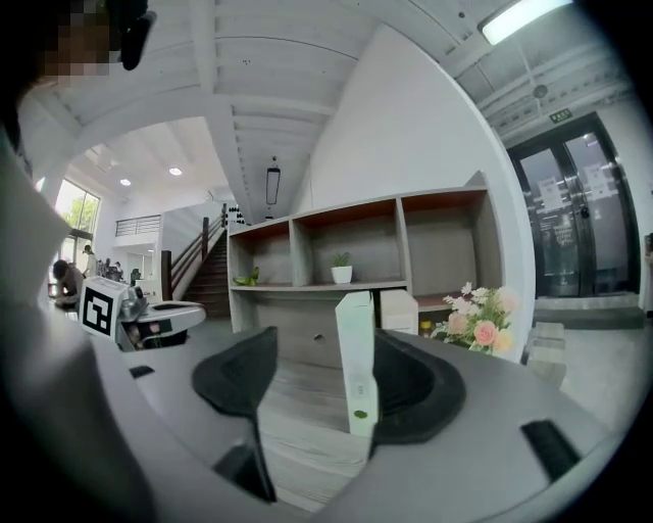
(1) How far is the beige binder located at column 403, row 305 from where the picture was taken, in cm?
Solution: Roughly 23.1 centimeters from the viewpoint.
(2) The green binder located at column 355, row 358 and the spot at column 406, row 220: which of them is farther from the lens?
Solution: The spot at column 406, row 220 is farther.
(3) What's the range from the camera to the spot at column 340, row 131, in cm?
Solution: Looks like 124.5 centimeters.
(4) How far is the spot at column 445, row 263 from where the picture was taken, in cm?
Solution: Somewhere near 41.4 centimeters.
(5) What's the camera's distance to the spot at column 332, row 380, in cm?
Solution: It's 44.7 centimeters away.
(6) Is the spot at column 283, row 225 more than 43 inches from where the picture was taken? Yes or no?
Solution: No.
